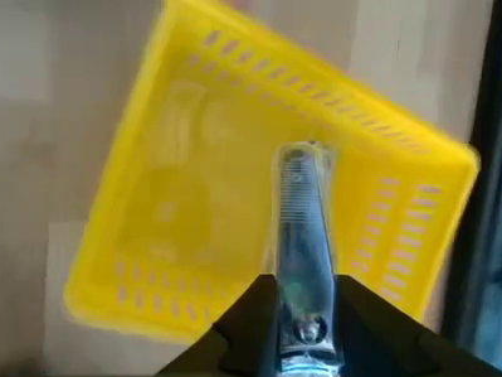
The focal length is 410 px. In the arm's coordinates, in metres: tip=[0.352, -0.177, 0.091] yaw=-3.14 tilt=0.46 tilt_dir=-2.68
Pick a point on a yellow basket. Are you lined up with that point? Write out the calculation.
Yellow basket: pixel (183, 238)
Going straight down, the gripper lands at: (208, 232)
Offset right in the picture: about -0.012 m
Offset up in the picture: about -0.002 m
Picture right, in the arm's axes = (cos(yaw), sin(yaw)) = (cos(-3.14), sin(-3.14)) = (-1.000, -0.002)
Picture up, in the arm's axes = (-sin(yaw), cos(yaw)) = (0.002, -1.000)
Move = offset right * picture right + offset up * picture up = -0.012 * (-1.000, -0.002) + (-0.002) * (0.002, -1.000) = (0.012, 0.002) m
Target = tip + move = (0.352, -0.177) + (0.012, 0.002) = (0.364, -0.175) m
Distance to move = sqrt(0.012^2 + 0.002^2) = 0.012 m
Lined up (within 0.02 m)? 0.012 < 0.02, so yes
